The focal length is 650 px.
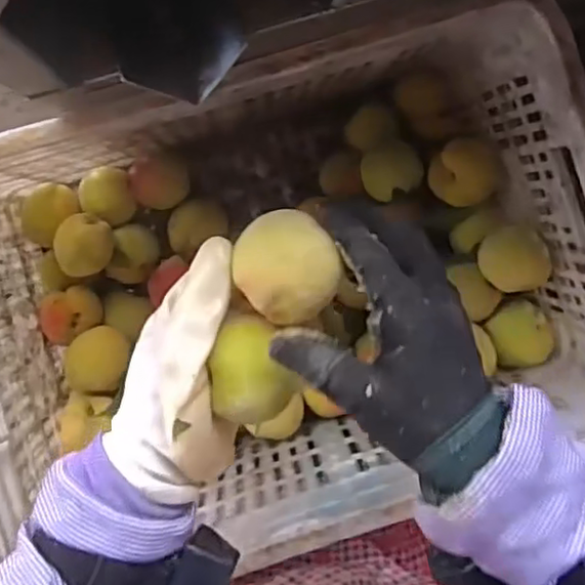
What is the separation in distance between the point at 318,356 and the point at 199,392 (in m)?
0.073

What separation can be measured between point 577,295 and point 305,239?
0.371m

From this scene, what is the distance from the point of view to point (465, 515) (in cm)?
32.0

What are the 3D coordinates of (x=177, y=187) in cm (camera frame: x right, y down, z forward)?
(-12.9, -12.0, 70.5)

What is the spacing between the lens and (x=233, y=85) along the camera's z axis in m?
0.475

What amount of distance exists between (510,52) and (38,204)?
1.615 feet

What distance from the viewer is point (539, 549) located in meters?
0.323

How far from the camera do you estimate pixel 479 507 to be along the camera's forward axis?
0.317 meters

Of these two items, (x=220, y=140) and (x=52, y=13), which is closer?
(x=52, y=13)

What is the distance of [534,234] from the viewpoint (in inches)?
24.35

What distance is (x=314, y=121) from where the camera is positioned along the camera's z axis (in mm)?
768

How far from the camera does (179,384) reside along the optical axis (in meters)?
0.356

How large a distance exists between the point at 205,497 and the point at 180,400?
28.7cm

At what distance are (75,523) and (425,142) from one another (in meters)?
0.515

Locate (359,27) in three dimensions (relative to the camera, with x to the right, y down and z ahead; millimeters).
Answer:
(49, -198, 454)

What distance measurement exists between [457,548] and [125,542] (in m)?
0.166

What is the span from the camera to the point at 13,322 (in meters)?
0.609

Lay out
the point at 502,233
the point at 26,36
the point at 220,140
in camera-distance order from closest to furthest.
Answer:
1. the point at 26,36
2. the point at 502,233
3. the point at 220,140

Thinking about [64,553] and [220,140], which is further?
[220,140]

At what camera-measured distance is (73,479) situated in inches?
14.55

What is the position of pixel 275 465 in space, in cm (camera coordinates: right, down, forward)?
(-1.8, 15.2, 63.7)

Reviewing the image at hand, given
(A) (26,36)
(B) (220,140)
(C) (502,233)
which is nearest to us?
(A) (26,36)
